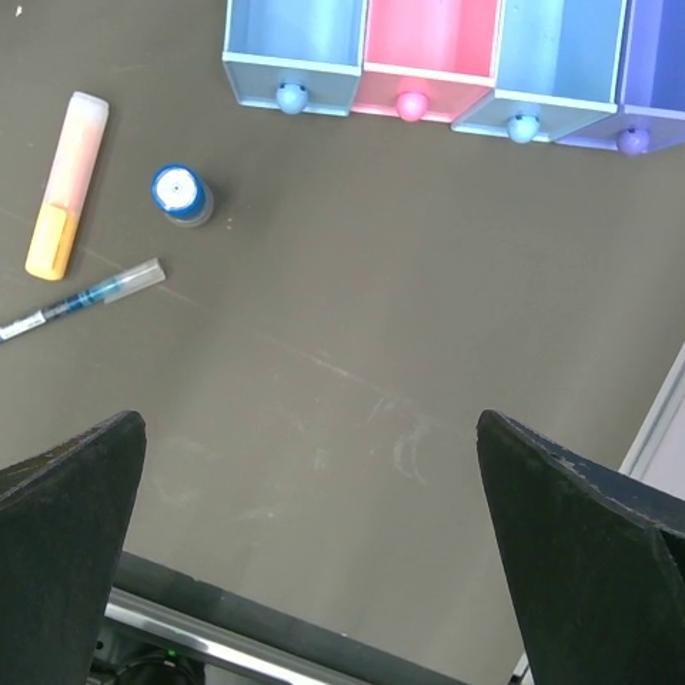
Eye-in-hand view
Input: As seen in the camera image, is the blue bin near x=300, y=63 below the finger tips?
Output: No.
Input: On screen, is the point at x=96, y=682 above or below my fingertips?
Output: The point at x=96, y=682 appears below the fingertips in the shot.
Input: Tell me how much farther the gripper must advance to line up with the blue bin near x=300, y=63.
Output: The blue bin near x=300, y=63 is 21.8 cm ahead.
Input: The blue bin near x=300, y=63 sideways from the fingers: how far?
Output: I'd say 0.8 cm to the left.
